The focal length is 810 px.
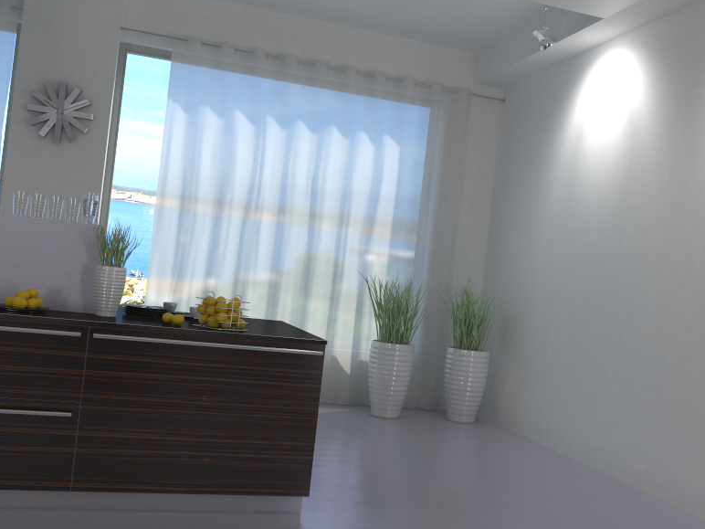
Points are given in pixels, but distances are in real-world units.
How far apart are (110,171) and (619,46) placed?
4336 millimetres

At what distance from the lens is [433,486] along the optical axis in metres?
4.76

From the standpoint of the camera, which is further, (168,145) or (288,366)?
(168,145)

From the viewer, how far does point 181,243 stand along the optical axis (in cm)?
712

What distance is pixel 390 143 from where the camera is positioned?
7.63 m

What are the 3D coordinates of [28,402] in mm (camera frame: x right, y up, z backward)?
(-1415, -604, -3619)

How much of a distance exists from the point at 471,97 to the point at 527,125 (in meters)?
0.78

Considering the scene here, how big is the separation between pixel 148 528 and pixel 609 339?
3.52 m

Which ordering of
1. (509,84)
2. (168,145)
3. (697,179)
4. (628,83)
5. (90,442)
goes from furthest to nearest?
(509,84) → (168,145) → (628,83) → (697,179) → (90,442)

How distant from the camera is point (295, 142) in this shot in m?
7.40

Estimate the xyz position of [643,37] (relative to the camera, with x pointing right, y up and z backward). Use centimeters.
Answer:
(208, 162, -571)

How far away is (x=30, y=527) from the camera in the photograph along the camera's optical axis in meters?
3.42

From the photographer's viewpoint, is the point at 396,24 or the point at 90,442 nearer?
the point at 90,442

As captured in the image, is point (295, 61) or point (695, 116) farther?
point (295, 61)

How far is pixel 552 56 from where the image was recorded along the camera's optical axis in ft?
22.0

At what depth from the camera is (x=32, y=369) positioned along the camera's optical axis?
3622mm

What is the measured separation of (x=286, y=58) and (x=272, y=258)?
5.91ft

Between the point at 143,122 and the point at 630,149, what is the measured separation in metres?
4.14

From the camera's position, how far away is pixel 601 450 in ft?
18.5

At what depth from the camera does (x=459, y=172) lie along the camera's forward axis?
777 centimetres

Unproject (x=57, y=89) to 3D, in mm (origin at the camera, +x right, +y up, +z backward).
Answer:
(-2417, 1434, -6794)

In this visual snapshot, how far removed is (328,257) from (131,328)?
3.82 metres

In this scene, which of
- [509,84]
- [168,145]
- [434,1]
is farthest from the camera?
[509,84]
